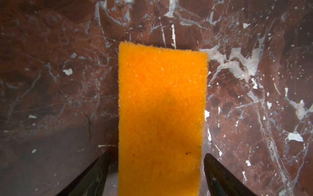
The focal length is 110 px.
my fingertips and the orange sponge at pixel (162, 101): how far apart?
Approx. 0.05 m.
